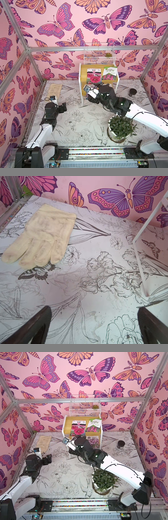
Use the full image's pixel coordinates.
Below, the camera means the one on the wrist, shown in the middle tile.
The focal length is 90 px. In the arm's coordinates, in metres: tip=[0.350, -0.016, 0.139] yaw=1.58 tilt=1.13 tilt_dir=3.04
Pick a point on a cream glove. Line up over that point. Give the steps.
Cream glove: pixel (41, 237)
Going straight down, the gripper lands at: (81, 323)
Error right in the image ≈ -0.137 m
Error up in the image ≈ 0.196 m
Image right, in the arm's axes = (cos(yaw), sin(yaw)) = (cos(1.58), sin(1.58)) = (-0.009, 1.000)
Image up, in the arm's axes = (-sin(yaw), cos(yaw)) = (-1.000, -0.009)
Move = error right × image right + error up × image up = -0.137 × (-0.009, 1.000) + 0.196 × (-1.000, -0.009) = (-0.195, -0.139) m
Goal = tip + move = (0.350, -0.016) + (-0.195, -0.139) = (0.155, -0.155) m
Length of the move = √((-0.195)² + (-0.139)²) = 0.239 m
Lined up before the move (within 0.02 m)? 0.239 ≥ 0.02, so no
